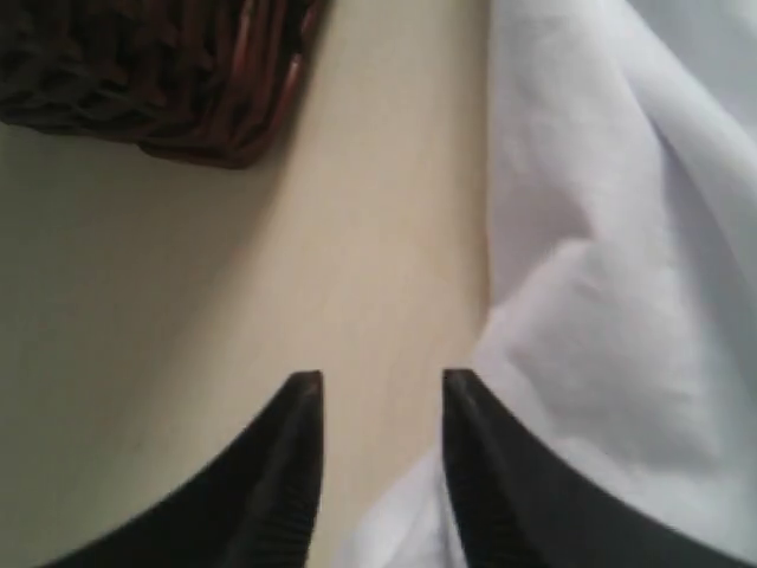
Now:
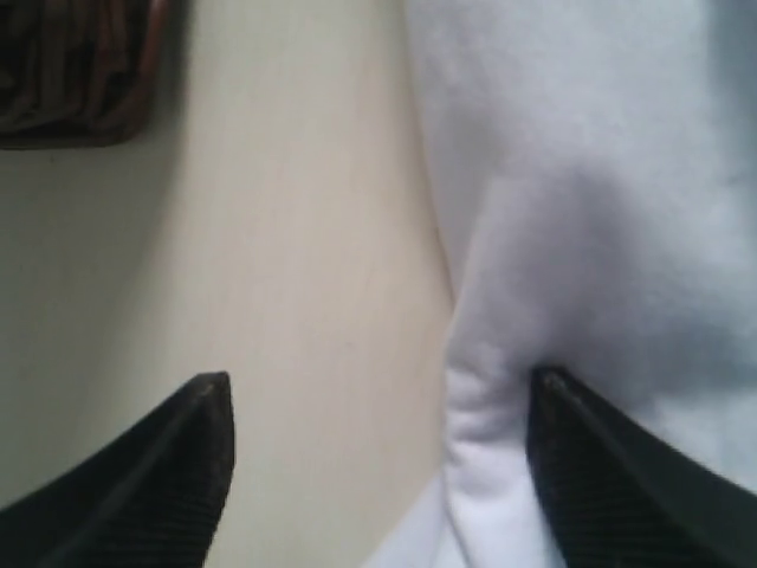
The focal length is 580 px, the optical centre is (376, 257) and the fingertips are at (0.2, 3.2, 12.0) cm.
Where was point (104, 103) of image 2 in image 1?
[242, 142]
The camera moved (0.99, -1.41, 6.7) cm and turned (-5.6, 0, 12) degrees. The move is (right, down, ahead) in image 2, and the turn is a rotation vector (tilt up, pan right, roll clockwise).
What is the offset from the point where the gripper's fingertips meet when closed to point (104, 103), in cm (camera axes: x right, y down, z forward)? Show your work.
Match in image 1: (242, 142)
Lens distortion: small
Without the rotation = (242, 142) rotated by (5.6, 0, -12) degrees = (212, 114)
Disparity in x = 212 - 104 = 108 px
Pixels from centre = 212 - 376 = -164 px
Depth = (focal length * move right - pixels from centre * move ahead) / disparity = (580 * 0.99 - (-164) * 6.7) / 108 = (574.2 - (-1098.8)) / 108 = 1673 / 108 = 15.5 cm
Right of the camera = (x - centre x) * depth / focal length = (104 - 376) * 15.5 / 580 = -7.3 cm
Down from the camera = (y - centre y) * depth / focal length = (103 - 257) * 15.5 / 580 = -4.1 cm
Offset = (right, down, depth) - fingertips = (-7.3, -4.1, 15.5) - (0.2, 3.2, 12.0) = (-7.5, -7.3, 3.5) cm
Would closing now pinch that exact spot? no
